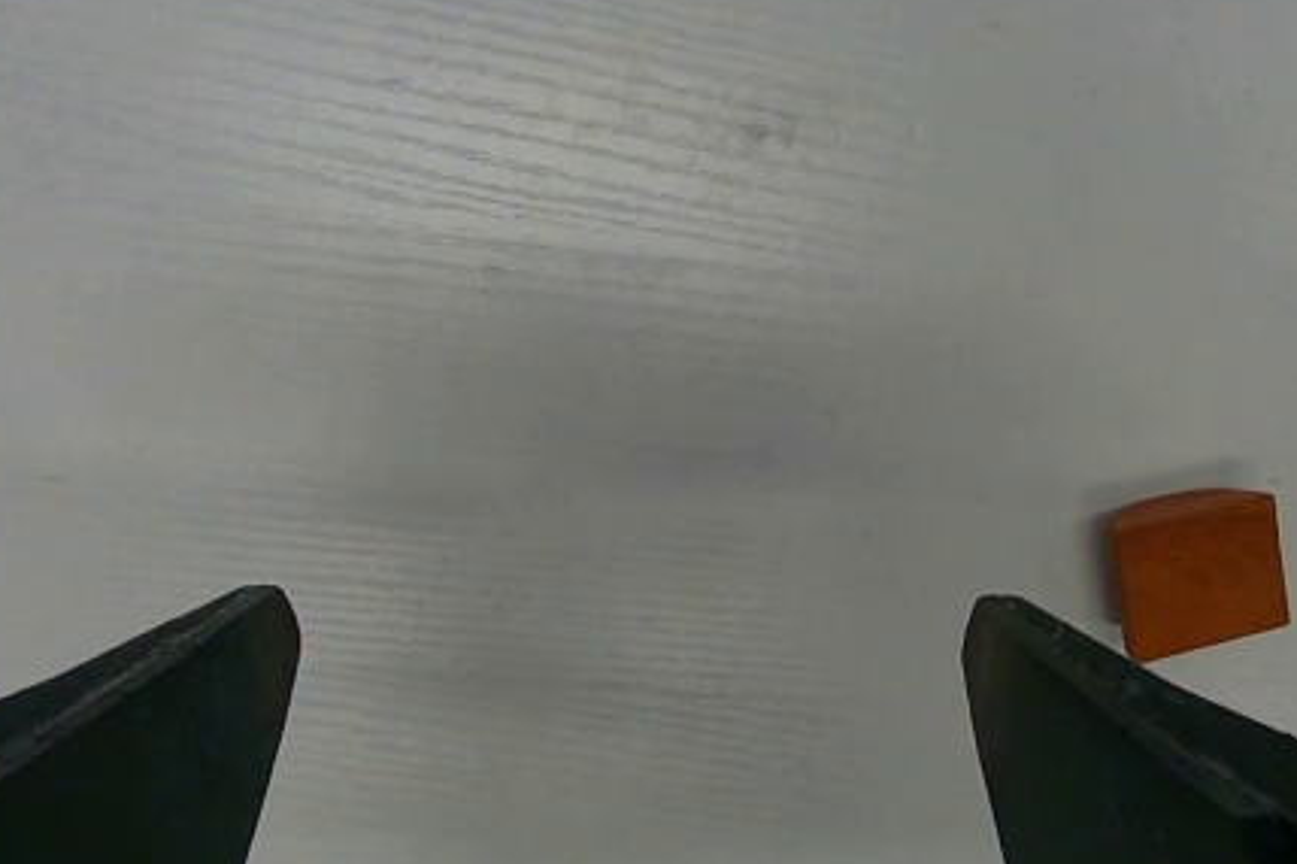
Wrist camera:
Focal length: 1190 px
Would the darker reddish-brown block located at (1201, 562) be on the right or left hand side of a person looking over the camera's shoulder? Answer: right
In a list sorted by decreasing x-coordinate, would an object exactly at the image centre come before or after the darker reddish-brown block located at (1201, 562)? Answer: after
